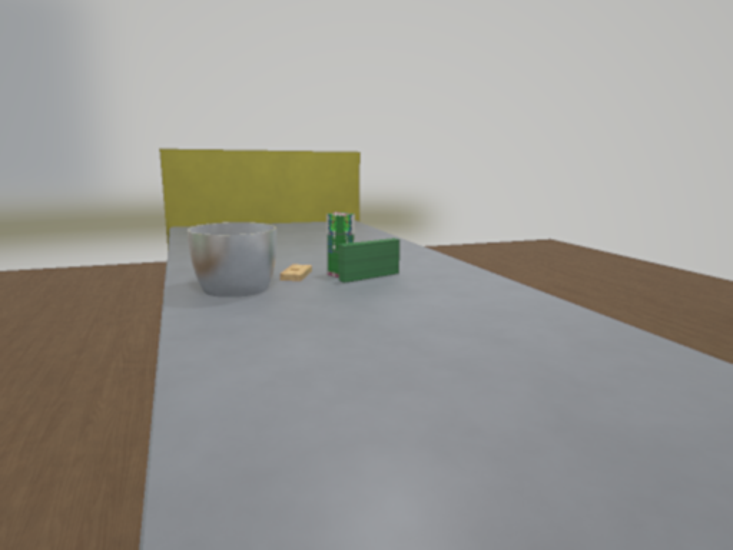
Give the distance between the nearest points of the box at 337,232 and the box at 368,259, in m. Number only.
0.013
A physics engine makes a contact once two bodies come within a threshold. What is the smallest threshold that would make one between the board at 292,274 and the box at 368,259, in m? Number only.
0.055
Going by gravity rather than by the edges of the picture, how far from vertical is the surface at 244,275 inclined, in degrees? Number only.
13
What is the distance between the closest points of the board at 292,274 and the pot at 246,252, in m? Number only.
0.023
